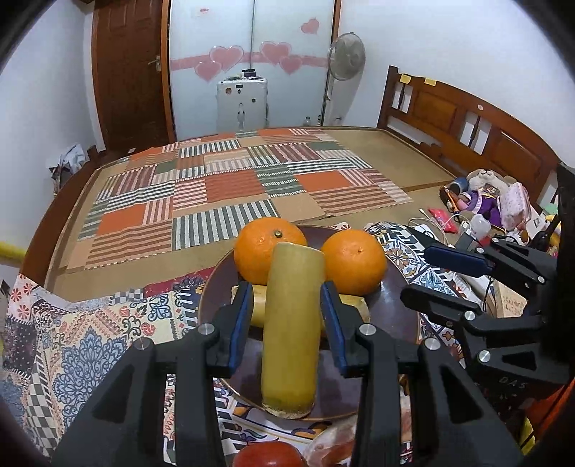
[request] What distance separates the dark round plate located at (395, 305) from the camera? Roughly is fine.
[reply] 19 cm
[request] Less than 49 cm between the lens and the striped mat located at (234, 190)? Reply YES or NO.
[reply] NO
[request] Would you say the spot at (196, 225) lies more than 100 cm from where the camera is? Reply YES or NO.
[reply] NO
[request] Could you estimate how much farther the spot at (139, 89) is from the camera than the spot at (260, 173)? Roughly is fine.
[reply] 80 cm
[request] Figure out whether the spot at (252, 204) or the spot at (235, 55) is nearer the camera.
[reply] the spot at (252, 204)
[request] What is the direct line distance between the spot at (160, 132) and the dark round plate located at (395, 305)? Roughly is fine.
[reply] 263 cm
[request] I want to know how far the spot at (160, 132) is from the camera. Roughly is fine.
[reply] 199 cm
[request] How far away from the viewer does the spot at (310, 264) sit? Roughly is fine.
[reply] 13 cm
